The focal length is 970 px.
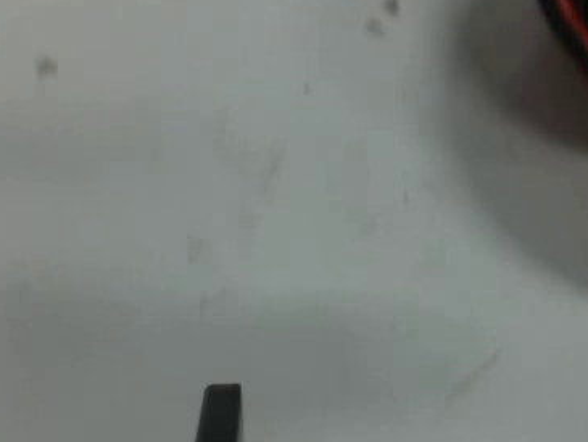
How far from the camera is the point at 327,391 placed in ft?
1.049

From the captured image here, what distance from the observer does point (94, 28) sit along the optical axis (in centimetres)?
37.4

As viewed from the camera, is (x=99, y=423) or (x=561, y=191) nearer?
(x=99, y=423)

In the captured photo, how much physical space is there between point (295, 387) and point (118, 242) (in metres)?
0.081

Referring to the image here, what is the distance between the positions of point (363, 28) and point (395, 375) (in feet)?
0.441

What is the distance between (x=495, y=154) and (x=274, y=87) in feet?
0.277

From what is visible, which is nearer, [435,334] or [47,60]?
[435,334]

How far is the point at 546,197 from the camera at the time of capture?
34.5 centimetres

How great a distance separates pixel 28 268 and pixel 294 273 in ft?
0.302

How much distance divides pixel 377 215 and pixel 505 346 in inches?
2.46

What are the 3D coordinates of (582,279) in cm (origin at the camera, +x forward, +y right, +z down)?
(33.3, 9.8, 2.0)

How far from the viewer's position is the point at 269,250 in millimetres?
339

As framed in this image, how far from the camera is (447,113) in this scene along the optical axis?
0.358 meters

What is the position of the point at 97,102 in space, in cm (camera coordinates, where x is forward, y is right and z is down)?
(36.2, -7.3, -4.4)

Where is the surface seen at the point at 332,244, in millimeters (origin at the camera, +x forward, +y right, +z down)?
(339, 14, 8)

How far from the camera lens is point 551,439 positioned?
1.027 feet

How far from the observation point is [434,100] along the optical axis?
0.360m

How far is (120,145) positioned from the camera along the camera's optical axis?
35.5cm

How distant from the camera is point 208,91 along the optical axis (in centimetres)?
36.3

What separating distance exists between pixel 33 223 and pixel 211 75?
8.6cm

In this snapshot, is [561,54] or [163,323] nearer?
[163,323]
